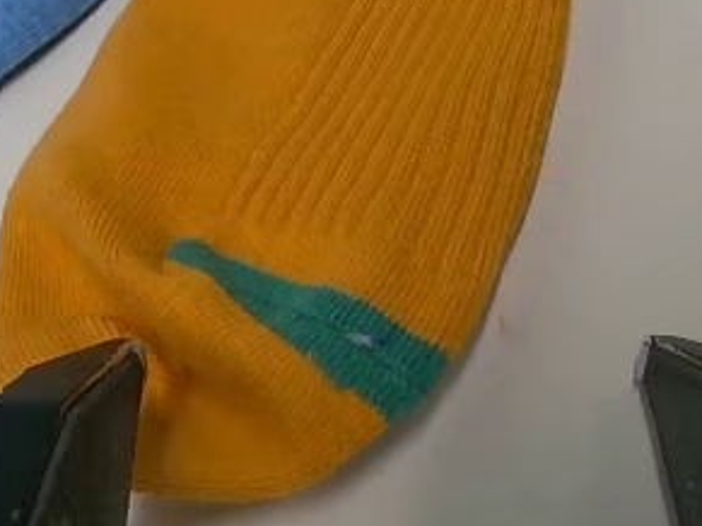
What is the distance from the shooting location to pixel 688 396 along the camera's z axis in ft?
0.263

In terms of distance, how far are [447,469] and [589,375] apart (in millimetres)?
18

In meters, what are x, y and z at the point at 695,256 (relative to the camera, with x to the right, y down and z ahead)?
(0.037, -0.001, 0.105)

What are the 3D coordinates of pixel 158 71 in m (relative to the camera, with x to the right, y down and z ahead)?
(-0.026, -0.026, 0.127)

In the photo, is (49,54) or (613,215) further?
(49,54)

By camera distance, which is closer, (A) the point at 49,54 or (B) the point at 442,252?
(B) the point at 442,252

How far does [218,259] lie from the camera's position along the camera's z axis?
105mm

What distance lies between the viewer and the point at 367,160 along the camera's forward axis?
108 mm

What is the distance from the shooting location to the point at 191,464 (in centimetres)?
9.7

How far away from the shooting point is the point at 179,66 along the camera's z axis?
0.127m

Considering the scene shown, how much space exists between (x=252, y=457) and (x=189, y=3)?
69mm

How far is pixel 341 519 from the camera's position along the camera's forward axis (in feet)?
0.335

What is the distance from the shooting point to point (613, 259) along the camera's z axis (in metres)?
0.108

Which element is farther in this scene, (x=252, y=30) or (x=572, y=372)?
(x=252, y=30)

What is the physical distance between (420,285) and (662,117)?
1.51 inches

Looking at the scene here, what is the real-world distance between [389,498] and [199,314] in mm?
28

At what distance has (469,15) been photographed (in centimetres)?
11.9

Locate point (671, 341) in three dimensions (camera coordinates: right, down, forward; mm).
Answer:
(32, 8, 95)

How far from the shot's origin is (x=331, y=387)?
0.097 metres

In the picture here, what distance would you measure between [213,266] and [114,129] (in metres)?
0.028

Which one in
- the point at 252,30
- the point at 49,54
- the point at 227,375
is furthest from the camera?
the point at 49,54

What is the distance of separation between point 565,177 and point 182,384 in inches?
2.06

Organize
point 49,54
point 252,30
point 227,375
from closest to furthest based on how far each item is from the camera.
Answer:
point 227,375 → point 252,30 → point 49,54
